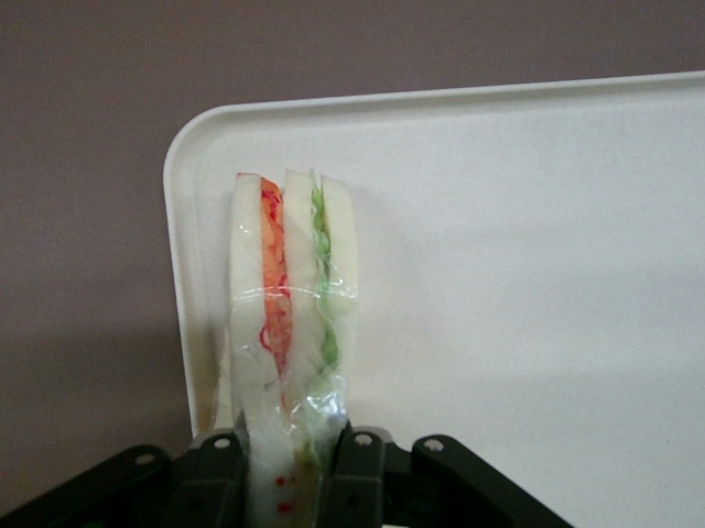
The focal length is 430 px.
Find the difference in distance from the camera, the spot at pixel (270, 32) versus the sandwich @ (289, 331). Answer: Looks like 8.1cm.
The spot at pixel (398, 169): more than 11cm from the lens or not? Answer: yes
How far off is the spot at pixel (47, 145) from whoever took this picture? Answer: The depth is 20.4cm.
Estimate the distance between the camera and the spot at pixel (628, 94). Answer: 22.1cm, roughly.
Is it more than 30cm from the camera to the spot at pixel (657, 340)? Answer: no
